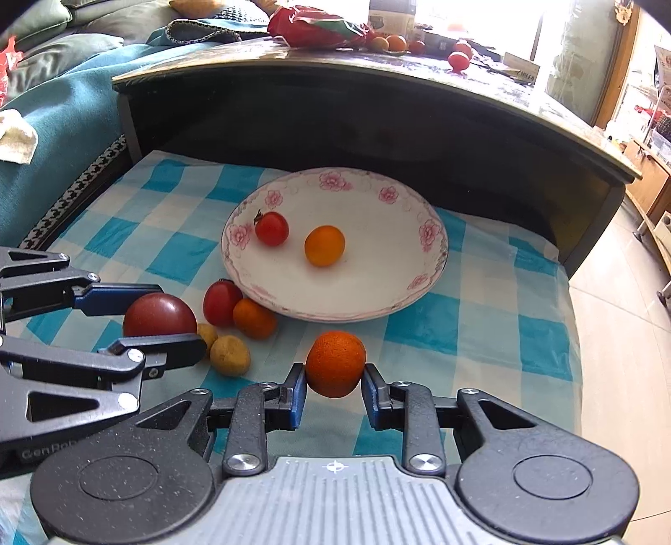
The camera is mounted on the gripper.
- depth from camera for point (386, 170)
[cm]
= 30.0
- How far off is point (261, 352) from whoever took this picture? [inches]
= 8.5
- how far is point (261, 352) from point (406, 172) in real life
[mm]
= 222
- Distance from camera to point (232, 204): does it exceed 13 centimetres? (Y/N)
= Y
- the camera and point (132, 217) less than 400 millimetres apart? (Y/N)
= Y
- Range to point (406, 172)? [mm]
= 295
